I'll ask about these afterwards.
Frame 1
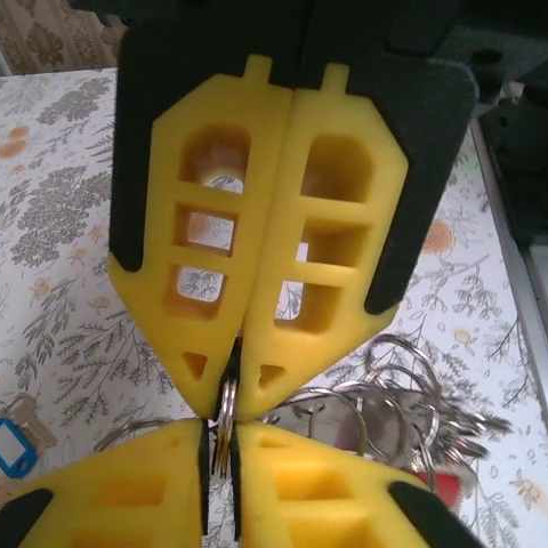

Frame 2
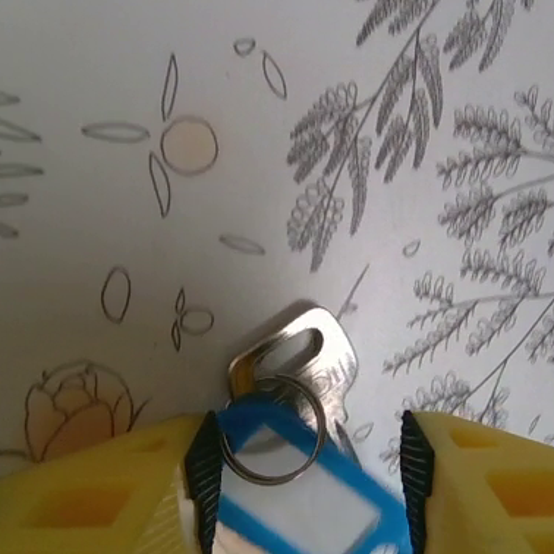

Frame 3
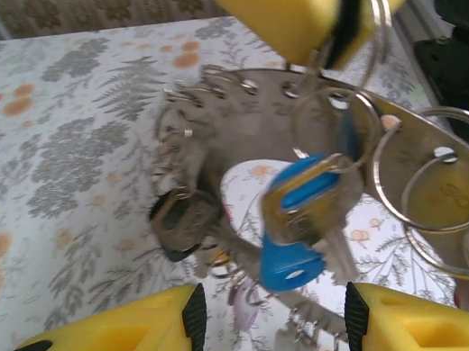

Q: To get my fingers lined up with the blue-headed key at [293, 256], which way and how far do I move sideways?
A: 5 millimeters to the right
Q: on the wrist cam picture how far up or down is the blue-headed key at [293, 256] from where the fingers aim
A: 6 millimeters up
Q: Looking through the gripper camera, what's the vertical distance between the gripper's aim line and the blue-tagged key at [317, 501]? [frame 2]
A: 24 millimeters down
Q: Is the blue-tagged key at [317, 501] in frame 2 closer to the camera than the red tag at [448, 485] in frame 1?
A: Yes
